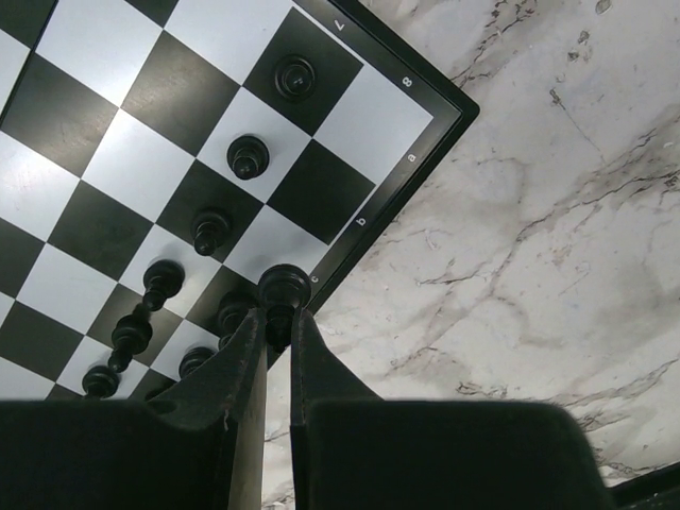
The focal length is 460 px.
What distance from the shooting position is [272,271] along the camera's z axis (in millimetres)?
162

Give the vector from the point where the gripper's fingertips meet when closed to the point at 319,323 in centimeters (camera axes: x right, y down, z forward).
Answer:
(0.9, 1.3, 7.7)

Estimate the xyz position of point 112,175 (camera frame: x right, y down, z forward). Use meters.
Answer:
(-0.086, -0.030, 0.168)

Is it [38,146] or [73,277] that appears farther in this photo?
[73,277]

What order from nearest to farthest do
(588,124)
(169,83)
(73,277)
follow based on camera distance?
(169,83) → (73,277) → (588,124)

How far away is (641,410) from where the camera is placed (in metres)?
0.276

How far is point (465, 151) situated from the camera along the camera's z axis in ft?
0.658

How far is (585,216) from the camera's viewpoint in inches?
8.68

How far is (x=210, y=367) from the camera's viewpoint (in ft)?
0.308

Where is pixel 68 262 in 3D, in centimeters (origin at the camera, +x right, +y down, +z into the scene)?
(-11.1, 0.3, 17.9)

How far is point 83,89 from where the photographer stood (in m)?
0.155

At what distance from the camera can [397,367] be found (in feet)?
0.793

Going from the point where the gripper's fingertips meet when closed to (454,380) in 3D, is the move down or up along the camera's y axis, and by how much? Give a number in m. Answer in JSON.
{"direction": "down", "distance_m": 0.047}

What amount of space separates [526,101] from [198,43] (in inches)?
5.19

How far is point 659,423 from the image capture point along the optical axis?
28.3cm

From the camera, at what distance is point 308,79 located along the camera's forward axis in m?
0.162

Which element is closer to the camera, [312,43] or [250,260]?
[312,43]

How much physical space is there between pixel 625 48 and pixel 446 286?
4.75 inches

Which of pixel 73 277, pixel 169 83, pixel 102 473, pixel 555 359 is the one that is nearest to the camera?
pixel 102 473

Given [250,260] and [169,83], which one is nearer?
[169,83]

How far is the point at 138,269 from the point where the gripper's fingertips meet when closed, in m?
0.075

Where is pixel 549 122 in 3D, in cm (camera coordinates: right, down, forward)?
(8.8, -5.6, 20.0)

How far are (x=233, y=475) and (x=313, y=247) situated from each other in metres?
0.134

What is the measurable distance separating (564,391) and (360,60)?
211mm

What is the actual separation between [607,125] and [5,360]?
0.926 ft

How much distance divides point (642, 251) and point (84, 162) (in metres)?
0.252

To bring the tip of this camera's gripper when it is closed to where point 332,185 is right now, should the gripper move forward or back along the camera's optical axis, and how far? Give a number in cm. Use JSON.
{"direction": "forward", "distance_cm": 3.4}
